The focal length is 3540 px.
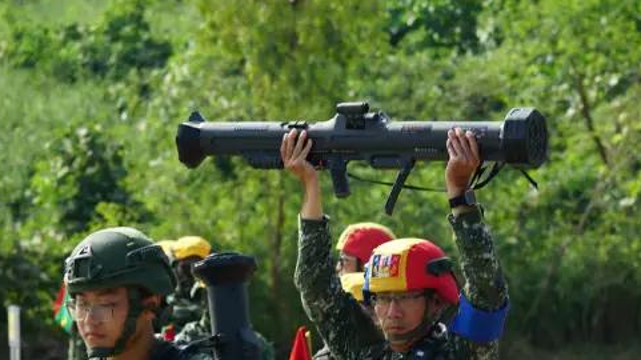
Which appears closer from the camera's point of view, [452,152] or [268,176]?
[452,152]

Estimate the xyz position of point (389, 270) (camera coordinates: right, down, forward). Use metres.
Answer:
(0.25, 0.32, 12.78)

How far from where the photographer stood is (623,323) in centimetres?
4694

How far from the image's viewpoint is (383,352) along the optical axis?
1295cm

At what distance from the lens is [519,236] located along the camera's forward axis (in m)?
47.6

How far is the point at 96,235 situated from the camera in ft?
34.2

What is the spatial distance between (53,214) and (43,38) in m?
15.2

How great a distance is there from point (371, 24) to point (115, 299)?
1366 inches

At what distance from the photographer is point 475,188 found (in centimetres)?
1251

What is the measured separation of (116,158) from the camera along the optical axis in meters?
51.0

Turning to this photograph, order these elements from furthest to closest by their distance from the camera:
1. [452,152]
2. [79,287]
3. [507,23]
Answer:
[507,23] > [452,152] > [79,287]

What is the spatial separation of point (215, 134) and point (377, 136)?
747 mm

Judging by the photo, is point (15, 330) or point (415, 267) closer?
point (415, 267)

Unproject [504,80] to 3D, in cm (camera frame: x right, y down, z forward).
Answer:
(268, -145, 5149)

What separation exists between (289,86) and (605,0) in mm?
6992

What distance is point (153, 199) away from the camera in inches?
1767

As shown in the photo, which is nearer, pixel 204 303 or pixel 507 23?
pixel 204 303

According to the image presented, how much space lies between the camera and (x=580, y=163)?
5017cm

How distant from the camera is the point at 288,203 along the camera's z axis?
43916 mm

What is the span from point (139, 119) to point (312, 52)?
24.2ft

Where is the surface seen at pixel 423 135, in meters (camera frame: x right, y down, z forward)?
(0.36, -0.16, 12.44)

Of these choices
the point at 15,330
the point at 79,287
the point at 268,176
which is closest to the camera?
the point at 79,287

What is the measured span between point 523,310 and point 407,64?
3926mm
